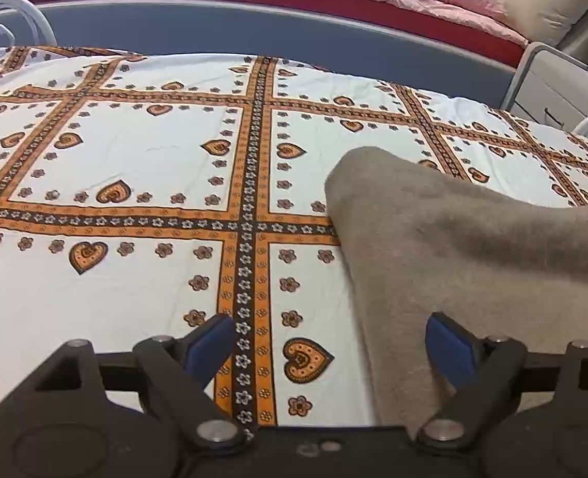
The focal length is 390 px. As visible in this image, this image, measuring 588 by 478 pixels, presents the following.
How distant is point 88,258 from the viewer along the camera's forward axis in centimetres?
21.3

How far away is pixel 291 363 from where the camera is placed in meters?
0.189

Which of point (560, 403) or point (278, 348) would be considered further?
point (278, 348)

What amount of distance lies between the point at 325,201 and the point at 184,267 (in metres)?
0.119

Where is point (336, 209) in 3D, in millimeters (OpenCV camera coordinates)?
(28, -20, 252)

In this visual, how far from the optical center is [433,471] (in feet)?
0.162

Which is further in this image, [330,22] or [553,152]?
[330,22]

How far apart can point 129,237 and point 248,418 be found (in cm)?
13.5

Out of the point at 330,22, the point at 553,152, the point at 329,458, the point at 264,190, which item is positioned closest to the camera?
the point at 329,458

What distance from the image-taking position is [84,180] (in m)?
0.262

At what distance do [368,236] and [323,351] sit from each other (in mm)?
67

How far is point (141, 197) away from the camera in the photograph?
259mm

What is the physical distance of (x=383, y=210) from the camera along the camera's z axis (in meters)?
0.210

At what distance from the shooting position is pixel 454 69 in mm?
1023

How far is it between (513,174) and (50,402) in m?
0.461

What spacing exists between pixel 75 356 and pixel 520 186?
16.96 inches

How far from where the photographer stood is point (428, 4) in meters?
0.980

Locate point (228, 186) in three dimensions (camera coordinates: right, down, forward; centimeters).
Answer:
(-5.0, -3.9, 28.4)

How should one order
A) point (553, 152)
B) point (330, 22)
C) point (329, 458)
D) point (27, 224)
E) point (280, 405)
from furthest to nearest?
1. point (330, 22)
2. point (553, 152)
3. point (27, 224)
4. point (280, 405)
5. point (329, 458)

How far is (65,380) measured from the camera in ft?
0.252

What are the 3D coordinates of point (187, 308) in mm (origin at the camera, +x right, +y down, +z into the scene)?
(-58, 38, 203)

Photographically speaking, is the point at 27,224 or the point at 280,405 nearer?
the point at 280,405

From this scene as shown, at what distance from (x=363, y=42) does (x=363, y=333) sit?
3.200 feet
